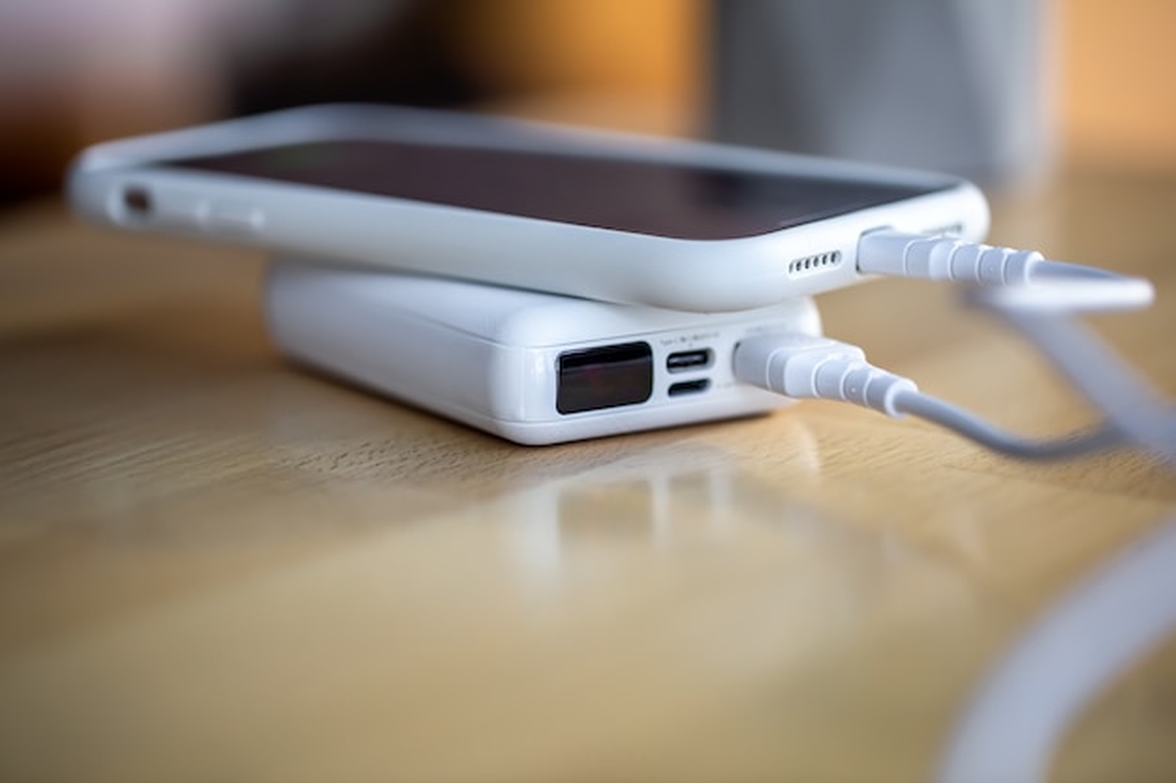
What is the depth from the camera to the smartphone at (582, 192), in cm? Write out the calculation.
Edges: (149, 140), (981, 238)
True size across the view ~ 17.2 cm
Size in the image = sqrt((981 - 149)**2 + (238 - 140)**2) = 838 px
Focal length ~ 3060 px
Distance from the camera = focal length * true size / size in the image = 3060 * 17.2 / 838 = 62.8 cm
